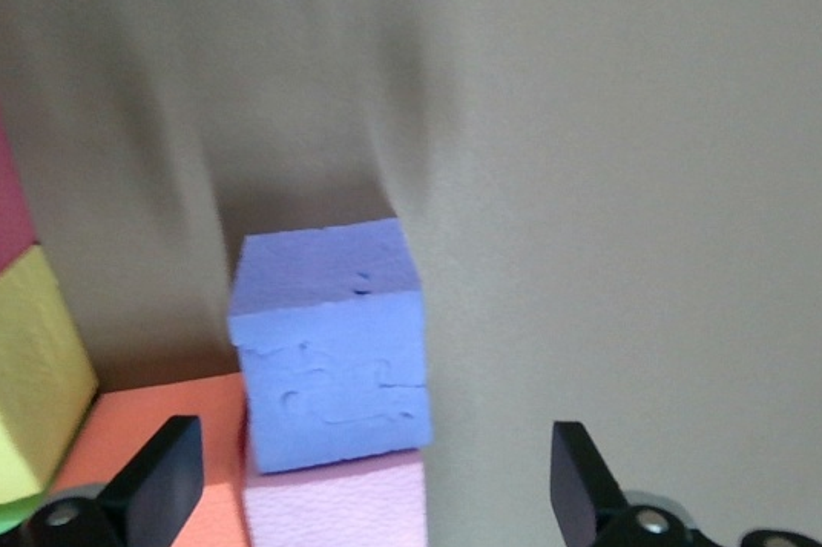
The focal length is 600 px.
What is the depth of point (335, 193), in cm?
22.4
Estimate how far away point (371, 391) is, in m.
0.179
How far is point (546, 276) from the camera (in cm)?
25.4
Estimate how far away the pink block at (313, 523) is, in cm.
19.1
